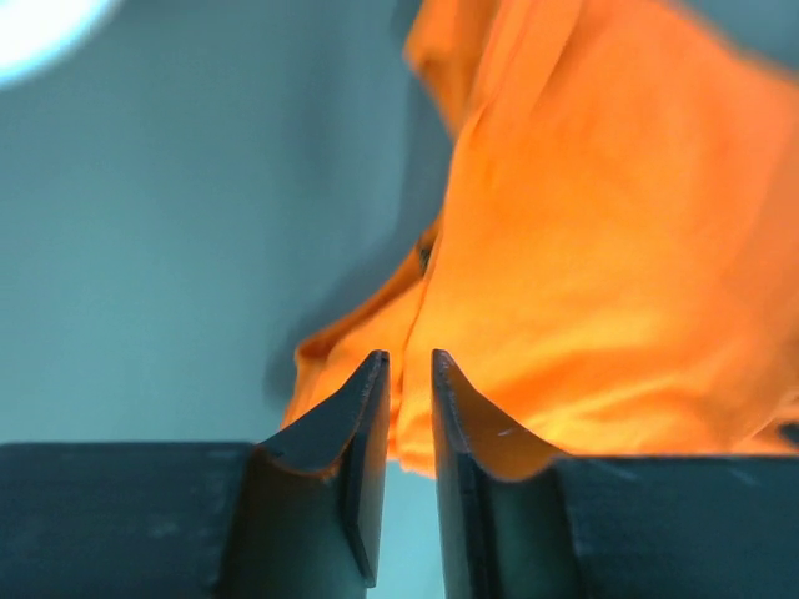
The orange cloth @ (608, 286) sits 10.3 cm from the gripper's fingertips.
